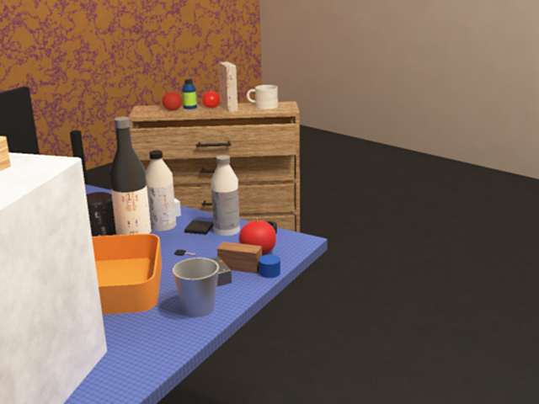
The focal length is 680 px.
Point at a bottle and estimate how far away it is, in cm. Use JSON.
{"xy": [225, 199], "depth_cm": 154.5}
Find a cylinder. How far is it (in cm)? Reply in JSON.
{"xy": [269, 266], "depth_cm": 137.9}
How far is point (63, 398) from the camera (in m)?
1.040
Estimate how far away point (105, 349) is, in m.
1.160
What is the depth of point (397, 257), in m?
2.963
